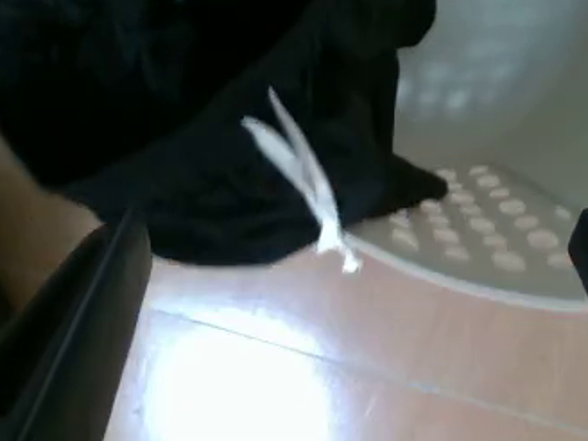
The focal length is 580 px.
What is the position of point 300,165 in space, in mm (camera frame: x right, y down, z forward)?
(4, -26, 284)

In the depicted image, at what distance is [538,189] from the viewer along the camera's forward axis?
17.62 inches

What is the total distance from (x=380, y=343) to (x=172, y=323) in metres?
0.25

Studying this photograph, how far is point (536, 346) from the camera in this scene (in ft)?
2.19

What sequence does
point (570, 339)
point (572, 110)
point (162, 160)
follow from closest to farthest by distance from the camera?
point (162, 160) → point (572, 110) → point (570, 339)

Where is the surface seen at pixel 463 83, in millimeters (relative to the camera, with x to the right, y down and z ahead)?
(169, -136, 581)

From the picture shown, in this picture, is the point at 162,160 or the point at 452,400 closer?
the point at 162,160

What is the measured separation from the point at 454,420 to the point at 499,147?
13.80 inches

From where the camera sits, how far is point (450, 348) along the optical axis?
26.63 inches

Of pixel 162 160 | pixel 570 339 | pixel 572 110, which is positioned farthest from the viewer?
pixel 570 339

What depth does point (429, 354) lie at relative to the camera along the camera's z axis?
68.0cm

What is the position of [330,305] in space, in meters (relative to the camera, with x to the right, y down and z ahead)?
(0.044, 0.100, 0.673)

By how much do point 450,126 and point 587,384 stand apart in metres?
0.36

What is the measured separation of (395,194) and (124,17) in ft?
0.63

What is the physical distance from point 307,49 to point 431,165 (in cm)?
32.7

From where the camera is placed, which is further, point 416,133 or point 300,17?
point 416,133

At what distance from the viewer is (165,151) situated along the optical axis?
27.2 centimetres

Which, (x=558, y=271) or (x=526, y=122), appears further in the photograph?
(x=526, y=122)

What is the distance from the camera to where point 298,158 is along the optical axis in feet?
0.94

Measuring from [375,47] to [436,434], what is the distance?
0.54 metres

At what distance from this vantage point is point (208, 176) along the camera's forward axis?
284mm

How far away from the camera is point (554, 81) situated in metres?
0.55

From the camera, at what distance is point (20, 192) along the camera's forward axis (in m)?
0.67
